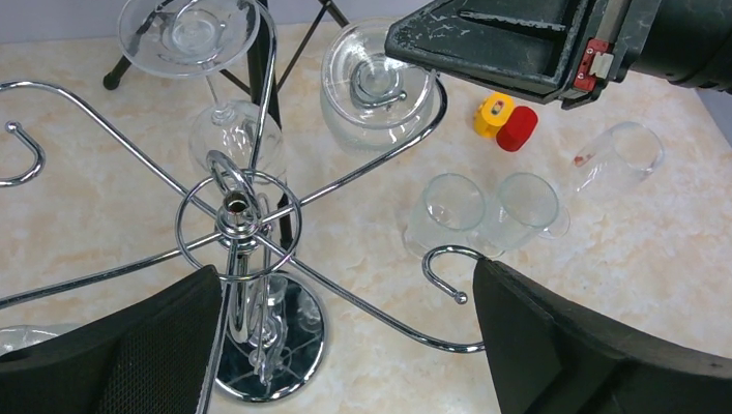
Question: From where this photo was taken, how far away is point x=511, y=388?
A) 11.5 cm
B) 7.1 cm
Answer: A

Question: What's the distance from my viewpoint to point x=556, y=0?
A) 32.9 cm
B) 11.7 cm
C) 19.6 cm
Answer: C

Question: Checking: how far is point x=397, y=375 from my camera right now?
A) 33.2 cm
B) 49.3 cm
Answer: B

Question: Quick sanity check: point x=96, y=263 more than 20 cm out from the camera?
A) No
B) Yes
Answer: B

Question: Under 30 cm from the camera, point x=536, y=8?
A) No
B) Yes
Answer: B

